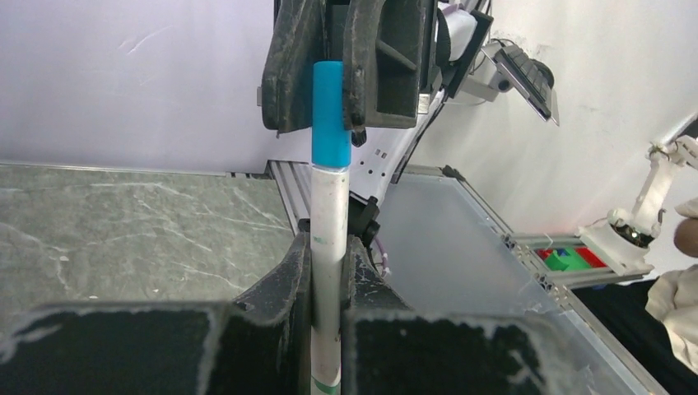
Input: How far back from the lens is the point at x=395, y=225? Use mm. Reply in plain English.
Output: In camera coordinates, the point at x=395, y=225 has a depth of 741 mm.
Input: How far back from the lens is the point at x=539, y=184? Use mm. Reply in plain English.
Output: In camera coordinates, the point at x=539, y=184 has a depth of 1657 mm.
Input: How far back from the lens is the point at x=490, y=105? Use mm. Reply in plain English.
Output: In camera coordinates, the point at x=490, y=105 has a depth of 1170 mm.
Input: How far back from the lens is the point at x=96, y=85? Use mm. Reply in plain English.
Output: In camera coordinates, the point at x=96, y=85 has a depth of 563 mm.
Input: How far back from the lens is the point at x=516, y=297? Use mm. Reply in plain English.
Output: In camera coordinates, the point at x=516, y=297 has a depth of 684 mm.
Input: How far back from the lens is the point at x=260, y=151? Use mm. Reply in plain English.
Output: In camera coordinates, the point at x=260, y=151 has a depth of 747 mm.
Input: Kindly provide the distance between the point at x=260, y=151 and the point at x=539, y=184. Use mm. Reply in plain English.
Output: The actual distance between the point at x=260, y=151 and the point at x=539, y=184 is close to 1414 mm.
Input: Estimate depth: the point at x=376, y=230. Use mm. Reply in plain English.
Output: Seen from the camera, the point at x=376, y=230 lies at a depth of 502 mm.
